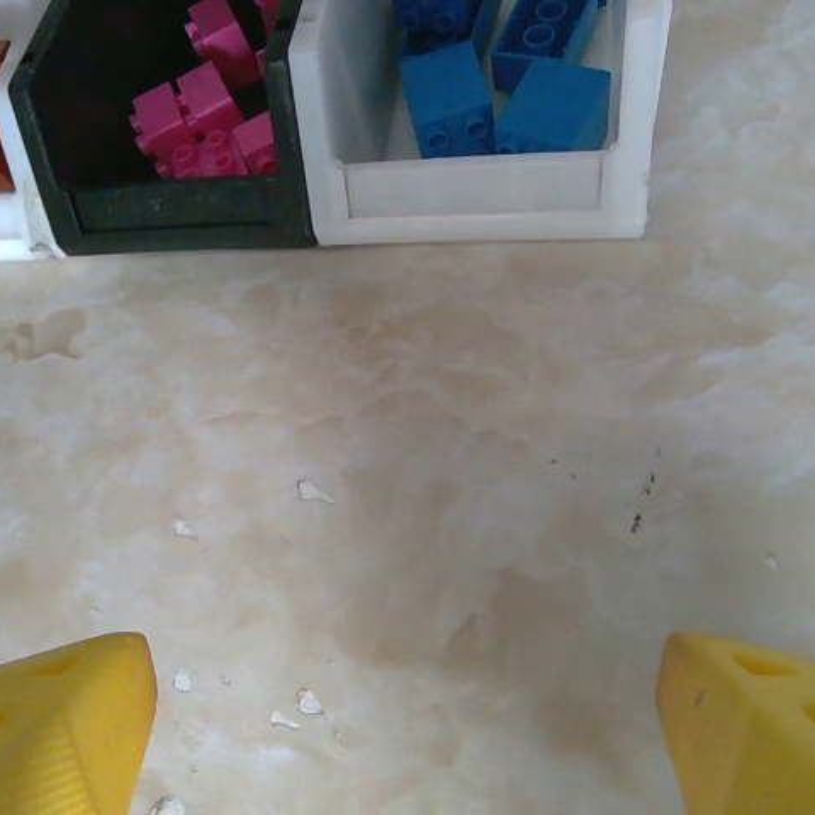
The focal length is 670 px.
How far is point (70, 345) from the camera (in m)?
0.306
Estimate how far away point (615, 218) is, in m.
0.226
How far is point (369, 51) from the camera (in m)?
0.275
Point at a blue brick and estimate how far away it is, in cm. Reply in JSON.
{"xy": [559, 109], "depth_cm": 24.9}
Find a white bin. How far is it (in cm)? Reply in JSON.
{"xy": [374, 194], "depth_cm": 24.4}
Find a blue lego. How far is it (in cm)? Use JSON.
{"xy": [544, 29], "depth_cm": 28.0}
